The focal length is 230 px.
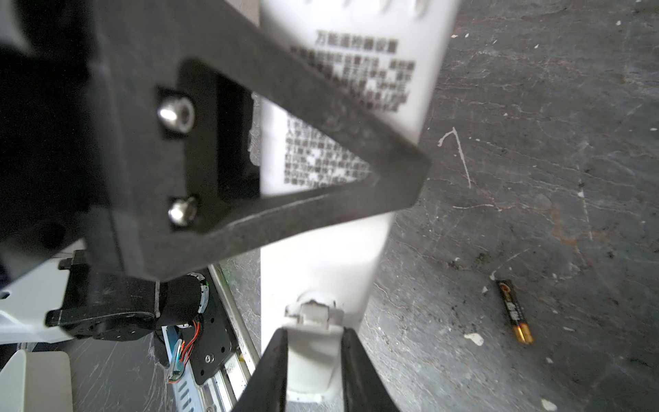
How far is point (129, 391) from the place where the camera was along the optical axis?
1.153 feet

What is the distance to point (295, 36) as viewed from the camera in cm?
5.6

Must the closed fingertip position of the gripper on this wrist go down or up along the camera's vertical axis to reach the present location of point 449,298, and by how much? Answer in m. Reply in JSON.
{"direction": "down", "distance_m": 0.028}

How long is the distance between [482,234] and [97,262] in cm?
26.1

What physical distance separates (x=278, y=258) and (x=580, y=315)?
0.766 feet

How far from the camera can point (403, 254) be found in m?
0.24

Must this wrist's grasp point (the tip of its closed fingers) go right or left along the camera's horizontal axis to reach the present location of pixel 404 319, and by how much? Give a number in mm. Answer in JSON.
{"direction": "right", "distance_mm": 86}

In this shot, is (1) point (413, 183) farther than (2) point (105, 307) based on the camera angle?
No

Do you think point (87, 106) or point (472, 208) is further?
point (472, 208)

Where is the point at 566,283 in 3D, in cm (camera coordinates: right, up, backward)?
(19.5, -5.5, -17.9)

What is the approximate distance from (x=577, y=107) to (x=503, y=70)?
7.6 cm

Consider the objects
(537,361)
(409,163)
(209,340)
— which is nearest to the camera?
(409,163)

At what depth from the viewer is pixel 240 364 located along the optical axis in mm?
285

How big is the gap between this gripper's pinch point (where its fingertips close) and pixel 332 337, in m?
0.01

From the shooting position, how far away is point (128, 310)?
222 mm

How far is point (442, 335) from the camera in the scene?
8.02 inches

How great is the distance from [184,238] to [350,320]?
73mm

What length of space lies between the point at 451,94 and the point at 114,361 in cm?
63.2

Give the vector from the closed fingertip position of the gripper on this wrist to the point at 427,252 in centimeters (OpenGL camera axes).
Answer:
(11.2, 0.8, -13.5)

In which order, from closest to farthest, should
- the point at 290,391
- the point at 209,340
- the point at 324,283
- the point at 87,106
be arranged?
the point at 87,106 < the point at 324,283 < the point at 290,391 < the point at 209,340

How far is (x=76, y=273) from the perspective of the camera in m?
0.22

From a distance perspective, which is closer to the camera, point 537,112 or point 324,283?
point 324,283

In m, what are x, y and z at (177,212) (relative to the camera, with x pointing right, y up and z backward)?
(-0.033, -0.001, -0.055)

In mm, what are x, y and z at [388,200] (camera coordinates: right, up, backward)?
(21, 2, -66)

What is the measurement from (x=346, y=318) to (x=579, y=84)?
301 mm

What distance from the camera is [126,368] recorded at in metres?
0.37

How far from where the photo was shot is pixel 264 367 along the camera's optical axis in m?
0.07
